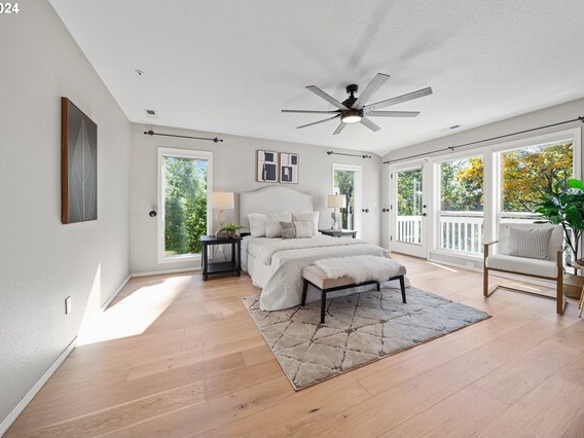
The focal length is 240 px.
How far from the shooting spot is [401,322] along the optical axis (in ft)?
7.65

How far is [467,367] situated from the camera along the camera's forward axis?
1678 millimetres

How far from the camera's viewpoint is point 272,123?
4056 mm

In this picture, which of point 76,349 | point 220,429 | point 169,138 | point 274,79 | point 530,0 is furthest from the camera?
point 169,138

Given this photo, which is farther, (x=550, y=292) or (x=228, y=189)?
(x=228, y=189)

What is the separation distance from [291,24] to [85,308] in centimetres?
305

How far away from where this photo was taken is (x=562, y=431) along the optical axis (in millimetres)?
1177

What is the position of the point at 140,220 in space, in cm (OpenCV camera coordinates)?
(-252, 3, 415)

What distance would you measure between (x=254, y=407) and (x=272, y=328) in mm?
871

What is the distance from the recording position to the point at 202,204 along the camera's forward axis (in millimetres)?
4550

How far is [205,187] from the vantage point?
4.55 meters

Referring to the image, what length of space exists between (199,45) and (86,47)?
39.7 inches

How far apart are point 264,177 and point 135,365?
12.1 feet

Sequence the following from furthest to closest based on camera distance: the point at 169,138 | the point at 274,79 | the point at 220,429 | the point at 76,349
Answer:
the point at 169,138
the point at 274,79
the point at 76,349
the point at 220,429

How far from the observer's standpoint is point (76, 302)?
2.12 meters

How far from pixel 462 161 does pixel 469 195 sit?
0.69 metres

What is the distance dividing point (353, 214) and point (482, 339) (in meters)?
4.16

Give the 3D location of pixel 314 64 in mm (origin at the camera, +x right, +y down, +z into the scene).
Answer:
(231, -1532, 2365)

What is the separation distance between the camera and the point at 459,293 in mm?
3106

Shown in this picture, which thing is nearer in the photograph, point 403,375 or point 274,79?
point 403,375

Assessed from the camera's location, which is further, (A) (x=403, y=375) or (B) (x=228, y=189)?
(B) (x=228, y=189)

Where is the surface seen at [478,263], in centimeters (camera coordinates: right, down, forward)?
(336, 80, 415)

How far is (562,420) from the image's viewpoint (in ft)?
4.07
